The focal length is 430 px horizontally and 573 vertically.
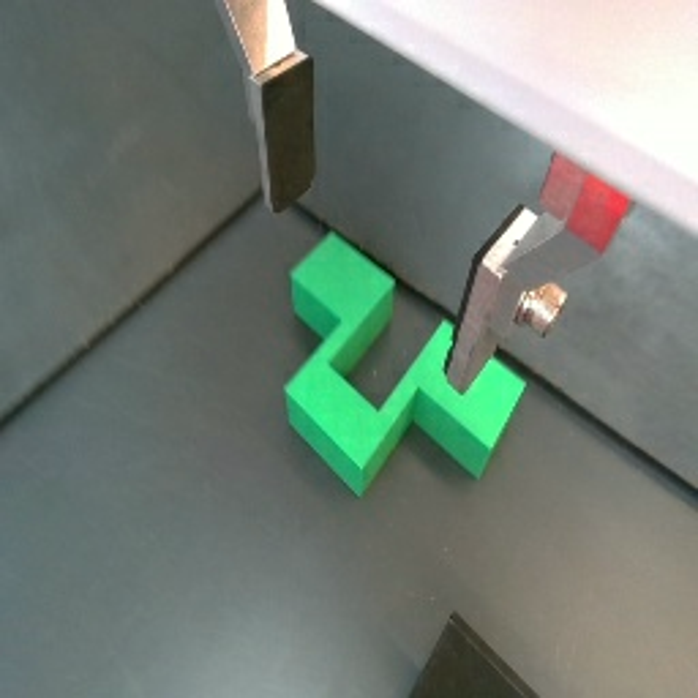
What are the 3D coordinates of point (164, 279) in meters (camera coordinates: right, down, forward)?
(-0.142, -0.044, 0.343)

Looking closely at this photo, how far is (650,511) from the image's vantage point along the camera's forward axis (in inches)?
10.05

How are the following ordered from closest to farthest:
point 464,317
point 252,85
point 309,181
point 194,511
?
1. point 464,317
2. point 252,85
3. point 309,181
4. point 194,511

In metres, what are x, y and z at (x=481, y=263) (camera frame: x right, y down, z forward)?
(0.037, -0.017, 0.111)

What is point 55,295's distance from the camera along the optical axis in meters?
0.29

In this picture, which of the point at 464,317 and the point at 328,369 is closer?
the point at 464,317

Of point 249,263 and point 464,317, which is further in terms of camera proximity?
point 249,263

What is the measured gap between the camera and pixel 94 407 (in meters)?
0.29

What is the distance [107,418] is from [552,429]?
0.970ft

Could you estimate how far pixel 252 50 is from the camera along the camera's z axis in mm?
145

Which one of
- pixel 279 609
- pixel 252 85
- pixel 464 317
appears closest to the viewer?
pixel 464 317

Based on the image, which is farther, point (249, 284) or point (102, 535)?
point (249, 284)

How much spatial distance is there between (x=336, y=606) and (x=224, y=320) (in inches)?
6.91

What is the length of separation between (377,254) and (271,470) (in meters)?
0.16

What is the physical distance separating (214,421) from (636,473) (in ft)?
0.89

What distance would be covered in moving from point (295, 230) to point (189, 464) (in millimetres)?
177

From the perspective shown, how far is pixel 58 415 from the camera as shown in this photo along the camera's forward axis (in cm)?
28.4

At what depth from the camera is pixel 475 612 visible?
9.00 inches

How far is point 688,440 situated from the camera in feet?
0.84

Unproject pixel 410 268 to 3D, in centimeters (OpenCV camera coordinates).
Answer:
(5.4, -4.9, 33.2)

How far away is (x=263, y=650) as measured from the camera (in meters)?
0.22

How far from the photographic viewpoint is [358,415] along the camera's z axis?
0.25m
